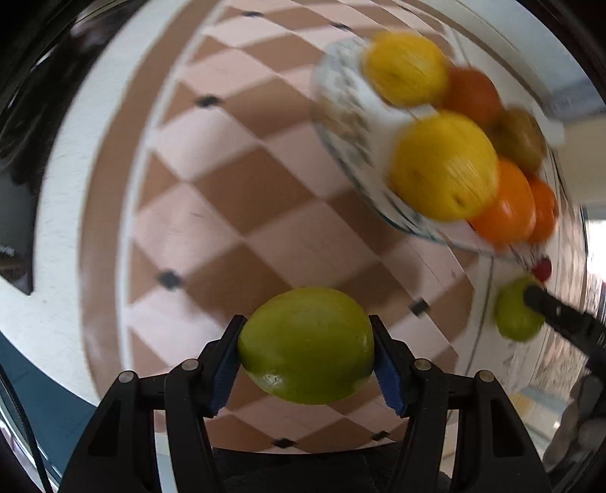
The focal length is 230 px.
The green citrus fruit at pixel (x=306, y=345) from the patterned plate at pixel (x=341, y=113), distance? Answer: 0.123 m
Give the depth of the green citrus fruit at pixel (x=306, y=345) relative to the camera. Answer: 0.080 m
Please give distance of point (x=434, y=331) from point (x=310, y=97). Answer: 0.191 m
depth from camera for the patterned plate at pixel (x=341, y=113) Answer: 0.116 m
